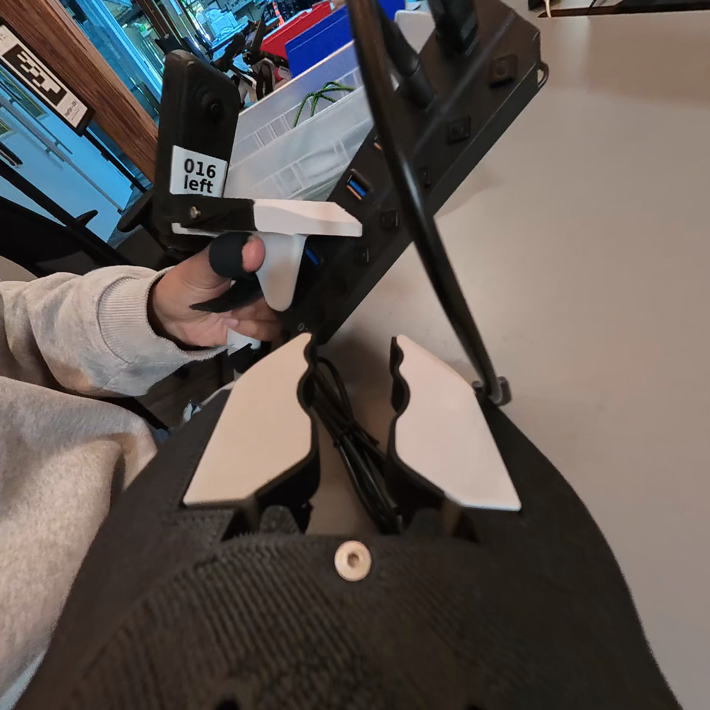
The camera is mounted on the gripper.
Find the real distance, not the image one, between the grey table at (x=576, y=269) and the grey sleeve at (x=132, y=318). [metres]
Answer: About 0.33 m.
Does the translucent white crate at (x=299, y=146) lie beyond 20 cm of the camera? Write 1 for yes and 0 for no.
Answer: 1
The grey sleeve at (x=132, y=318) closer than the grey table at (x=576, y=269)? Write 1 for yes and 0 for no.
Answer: 0
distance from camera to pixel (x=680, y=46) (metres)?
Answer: It's about 0.29 m away.
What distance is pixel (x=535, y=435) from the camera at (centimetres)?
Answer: 16 cm, roughly.
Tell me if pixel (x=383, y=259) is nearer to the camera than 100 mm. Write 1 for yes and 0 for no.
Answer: 0
